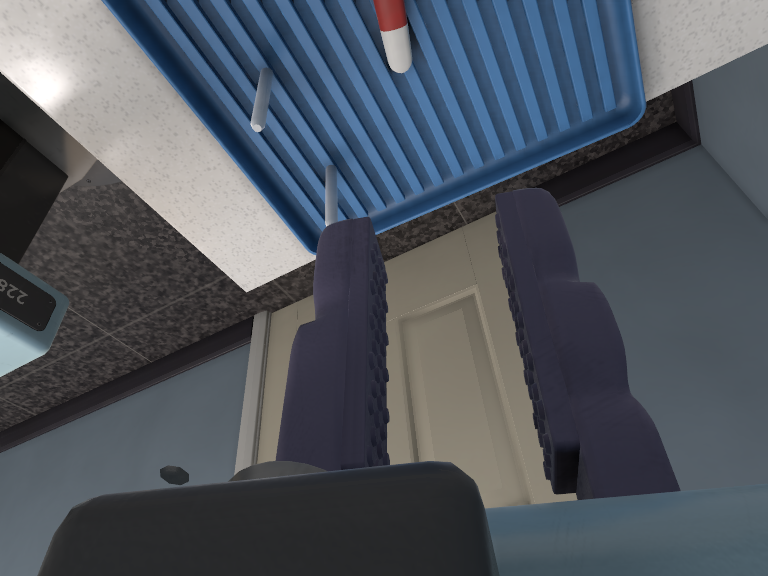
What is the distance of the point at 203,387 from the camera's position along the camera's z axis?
1.725 metres

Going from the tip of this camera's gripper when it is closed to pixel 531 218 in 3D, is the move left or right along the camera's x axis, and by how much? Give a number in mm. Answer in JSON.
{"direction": "right", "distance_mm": 28}

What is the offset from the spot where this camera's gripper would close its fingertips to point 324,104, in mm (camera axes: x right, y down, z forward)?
(-34, -97, 201)

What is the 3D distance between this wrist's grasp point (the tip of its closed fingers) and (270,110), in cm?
22.7

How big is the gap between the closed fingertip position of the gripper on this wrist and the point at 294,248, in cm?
29.2

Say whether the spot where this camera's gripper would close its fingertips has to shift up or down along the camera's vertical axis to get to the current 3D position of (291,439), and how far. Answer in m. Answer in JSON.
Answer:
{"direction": "down", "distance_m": 0.032}

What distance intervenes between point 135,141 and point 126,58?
5.1cm

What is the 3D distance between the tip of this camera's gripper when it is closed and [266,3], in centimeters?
21.8

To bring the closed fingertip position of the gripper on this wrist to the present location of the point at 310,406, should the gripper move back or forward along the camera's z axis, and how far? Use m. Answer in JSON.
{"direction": "back", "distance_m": 0.036}

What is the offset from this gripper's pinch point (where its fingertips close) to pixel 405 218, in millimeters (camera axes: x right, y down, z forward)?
(15, -37, 249)

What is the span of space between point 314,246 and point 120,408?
1.781m

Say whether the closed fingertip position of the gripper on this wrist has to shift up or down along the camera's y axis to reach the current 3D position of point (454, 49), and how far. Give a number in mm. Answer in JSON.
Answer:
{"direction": "up", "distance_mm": 119}

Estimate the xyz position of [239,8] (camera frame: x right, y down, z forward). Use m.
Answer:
(-0.074, -0.143, 0.280)

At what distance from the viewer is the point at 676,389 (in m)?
1.014

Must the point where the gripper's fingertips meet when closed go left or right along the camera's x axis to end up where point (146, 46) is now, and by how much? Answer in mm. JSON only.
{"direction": "left", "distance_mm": 119}

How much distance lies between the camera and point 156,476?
1584 mm

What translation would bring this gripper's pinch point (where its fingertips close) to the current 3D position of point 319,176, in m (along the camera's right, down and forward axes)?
(-0.041, -0.062, 0.235)

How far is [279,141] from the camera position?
0.336 meters

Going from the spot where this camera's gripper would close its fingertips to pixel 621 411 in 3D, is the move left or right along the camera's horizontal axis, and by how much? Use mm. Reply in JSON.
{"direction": "right", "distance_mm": 32}

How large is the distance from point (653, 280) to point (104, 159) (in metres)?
1.119
